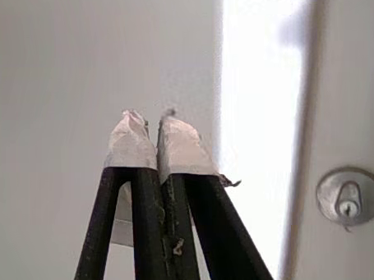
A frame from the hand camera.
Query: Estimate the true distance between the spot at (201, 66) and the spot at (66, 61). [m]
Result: 0.072 metres.
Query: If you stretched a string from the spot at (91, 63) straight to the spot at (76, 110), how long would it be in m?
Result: 0.029 metres.
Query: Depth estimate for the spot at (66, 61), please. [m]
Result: 0.268 metres.
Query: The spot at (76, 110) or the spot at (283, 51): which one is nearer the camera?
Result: The spot at (283, 51).
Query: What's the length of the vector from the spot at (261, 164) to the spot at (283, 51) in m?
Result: 0.053 metres.
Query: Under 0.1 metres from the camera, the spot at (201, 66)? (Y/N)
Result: N.
